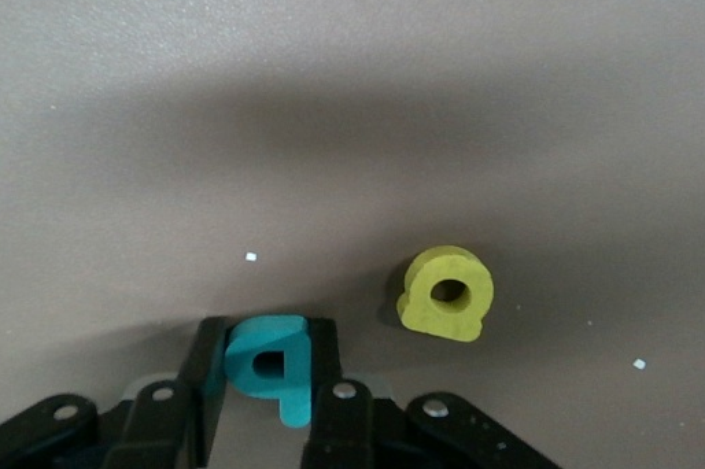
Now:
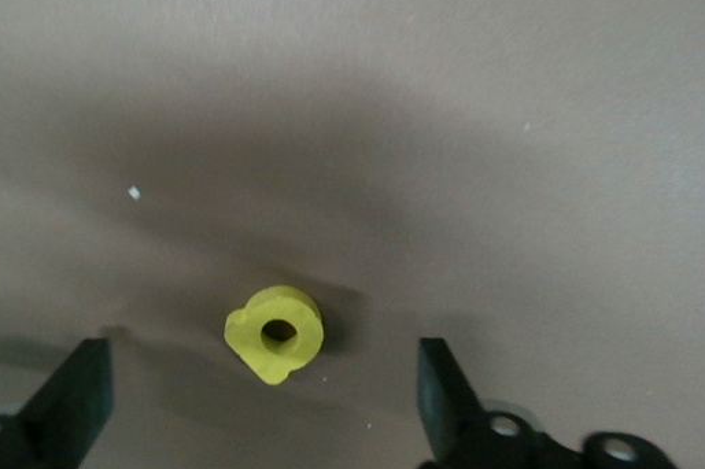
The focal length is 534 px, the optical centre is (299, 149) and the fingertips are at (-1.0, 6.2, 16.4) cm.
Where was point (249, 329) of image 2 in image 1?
[420, 305]
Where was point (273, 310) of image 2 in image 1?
[430, 276]
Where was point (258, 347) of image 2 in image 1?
[438, 315]
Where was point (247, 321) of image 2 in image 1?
[414, 299]
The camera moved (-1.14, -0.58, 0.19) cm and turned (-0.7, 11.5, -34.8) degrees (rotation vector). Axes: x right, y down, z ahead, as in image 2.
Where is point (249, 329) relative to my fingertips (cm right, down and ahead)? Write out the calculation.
Same point in image 1: (420, 305)
Lens distortion: small
With the camera's turn undone = (420, 305) rotated by (0.7, -11.5, 34.8) degrees = (210, 307)
Disparity in x = 210 - 249 = -39 px
Pixels from centre = 210 - 299 = -89 px
Depth = (focal length × move right - pixels from centre × move ahead) / disparity = (534 × (-1.14) - (-89) × 0.19) / (-39) = (-608.76 - (-16.91)) / (-39) = -591.85 / (-39) = 15.2 cm
Right of the camera = (x - centre x) × depth / focal length = (249 - 299) × 15.2 / 534 = -1.4 cm
Down from the camera = (y - centre y) × depth / focal length = (329 - 149) × 15.2 / 534 = 5.1 cm
From the fingertips = (right, down, depth) - fingertips = (-1.4, 5.1, 15.2) - (-1.0, 6.2, 16.4) = (-0.4, -1.1, -1.2) cm
Would the fingertips close on that exact spot? maybe
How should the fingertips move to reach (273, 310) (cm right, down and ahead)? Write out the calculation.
Same point in image 1: (430, 276)
Lens distortion: small
With the camera's turn undone = (430, 276) rotated by (0.7, -11.5, 34.8) degrees = (235, 288)
Disparity in x = 235 - 273 = -38 px
Pixels from centre = 235 - 299 = -64 px
Depth = (focal length × move right - pixels from centre × move ahead) / disparity = (534 × (-1.14) - (-64) × 0.19) / (-38) = (-608.76 - (-12.16)) / (-38) = -596.6 / (-38) = 15.7 cm
Right of the camera = (x - centre x) × depth / focal length = (273 - 299) × 15.7 / 534 = -0.8 cm
Down from the camera = (y - centre y) × depth / focal length = (310 - 149) × 15.7 / 534 = 4.7 cm
From the fingertips = (right, down, depth) - fingertips = (-0.8, 4.7, 15.7) - (-1.0, 6.2, 16.4) = (0.2, -1.5, -0.7) cm
Would the fingertips close on that exact spot? maybe
